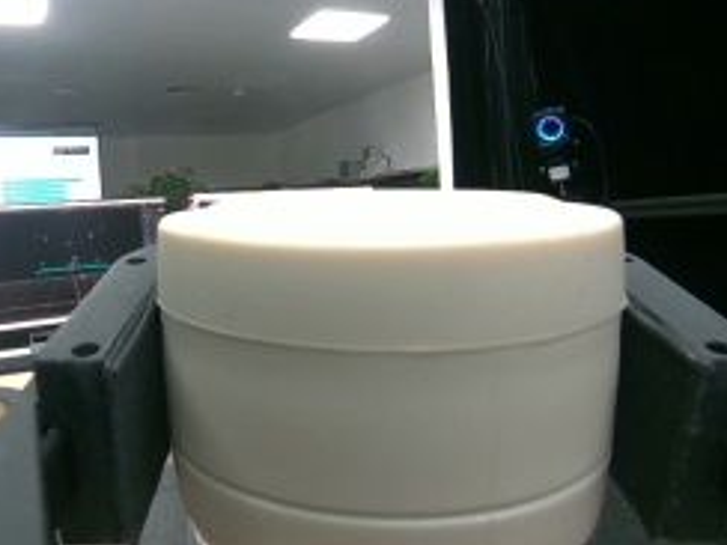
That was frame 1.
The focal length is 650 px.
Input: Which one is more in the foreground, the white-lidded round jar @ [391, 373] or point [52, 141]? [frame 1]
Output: That's the white-lidded round jar @ [391, 373].
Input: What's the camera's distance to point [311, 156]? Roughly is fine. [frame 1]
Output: It's about 552 centimetres away.
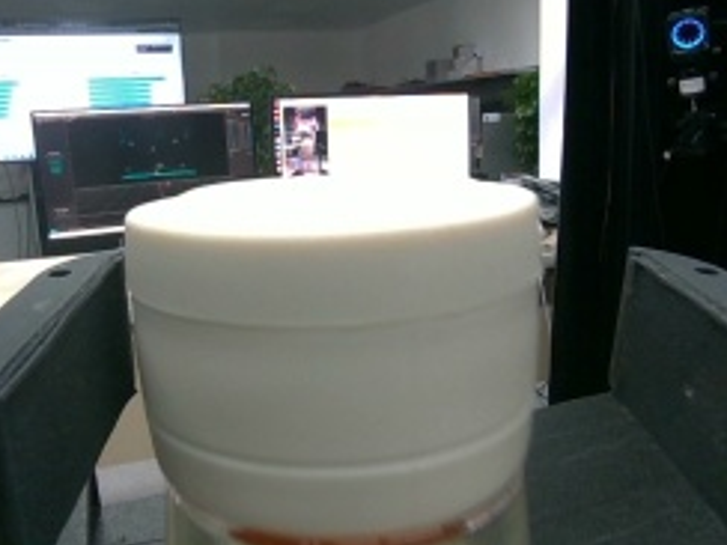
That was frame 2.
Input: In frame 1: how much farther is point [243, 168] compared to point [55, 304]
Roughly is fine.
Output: Estimated 395 centimetres.
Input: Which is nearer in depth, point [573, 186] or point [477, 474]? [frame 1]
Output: Should be point [477, 474].
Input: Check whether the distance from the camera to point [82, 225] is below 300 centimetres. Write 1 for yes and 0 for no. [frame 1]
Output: 1
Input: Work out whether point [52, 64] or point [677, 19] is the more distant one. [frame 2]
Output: I'd go with point [52, 64].
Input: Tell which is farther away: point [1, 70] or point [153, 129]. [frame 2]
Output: Point [1, 70], by depth.
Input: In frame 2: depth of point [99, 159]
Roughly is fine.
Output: I'd estimate 149 centimetres.
